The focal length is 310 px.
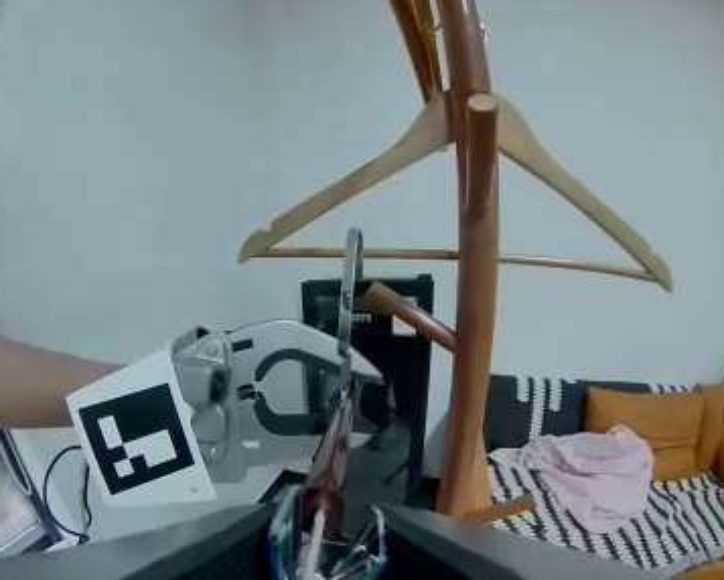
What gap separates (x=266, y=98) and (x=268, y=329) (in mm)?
1479

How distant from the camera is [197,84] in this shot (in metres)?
0.914

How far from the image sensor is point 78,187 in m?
0.527

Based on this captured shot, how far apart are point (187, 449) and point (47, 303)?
0.628 metres

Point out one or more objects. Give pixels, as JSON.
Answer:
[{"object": "thin metal rod", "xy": [351, 282]}, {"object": "pale hanger", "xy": [412, 151]}]

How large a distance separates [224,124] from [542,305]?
1.370m

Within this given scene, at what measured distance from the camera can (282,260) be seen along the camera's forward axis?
1312mm

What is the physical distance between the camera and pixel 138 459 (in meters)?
0.118

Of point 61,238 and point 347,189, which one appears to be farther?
point 61,238

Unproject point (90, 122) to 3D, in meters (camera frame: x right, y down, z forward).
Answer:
(-0.615, -0.437, 0.548)

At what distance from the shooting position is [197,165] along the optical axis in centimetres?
92.4

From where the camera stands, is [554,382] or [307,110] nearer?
[554,382]

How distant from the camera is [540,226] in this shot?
1108 mm

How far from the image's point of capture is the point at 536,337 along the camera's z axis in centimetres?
113.3

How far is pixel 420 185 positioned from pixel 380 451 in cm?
97.7

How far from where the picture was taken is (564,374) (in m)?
1.110

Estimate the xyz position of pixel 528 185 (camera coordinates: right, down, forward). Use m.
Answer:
(0.619, -0.406, 1.107)

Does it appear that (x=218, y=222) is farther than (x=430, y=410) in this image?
No
